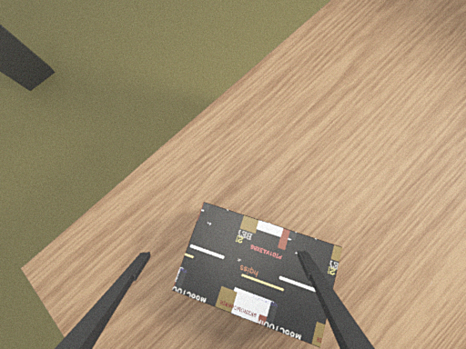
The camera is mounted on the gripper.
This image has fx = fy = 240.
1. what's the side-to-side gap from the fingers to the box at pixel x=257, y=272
3.0 centimetres right
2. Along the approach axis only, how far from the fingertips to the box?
~8.4 centimetres
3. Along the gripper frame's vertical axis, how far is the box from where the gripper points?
7.2 centimetres down
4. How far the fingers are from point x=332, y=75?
~34.3 centimetres
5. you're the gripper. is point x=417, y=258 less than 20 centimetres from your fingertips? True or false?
false
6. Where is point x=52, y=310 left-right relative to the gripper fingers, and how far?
23.5 centimetres left
